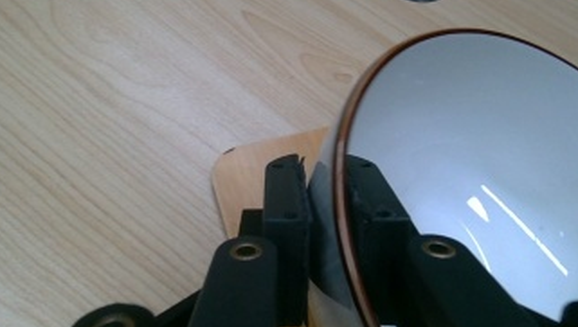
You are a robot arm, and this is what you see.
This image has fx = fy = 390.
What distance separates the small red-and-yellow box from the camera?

Small red-and-yellow box not visible

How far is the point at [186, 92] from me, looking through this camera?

17.3 cm

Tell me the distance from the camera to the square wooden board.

15.5 cm

